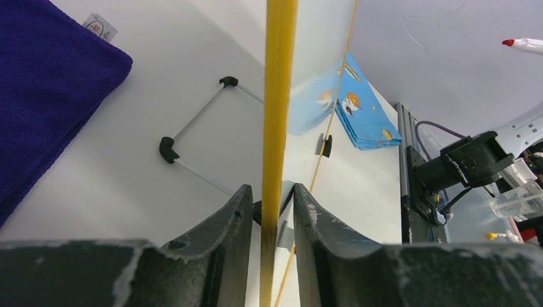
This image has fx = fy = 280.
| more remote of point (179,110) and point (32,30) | point (179,110) |
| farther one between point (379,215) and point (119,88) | point (379,215) |
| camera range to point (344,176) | 41.4 centimetres |
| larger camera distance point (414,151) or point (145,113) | point (414,151) |
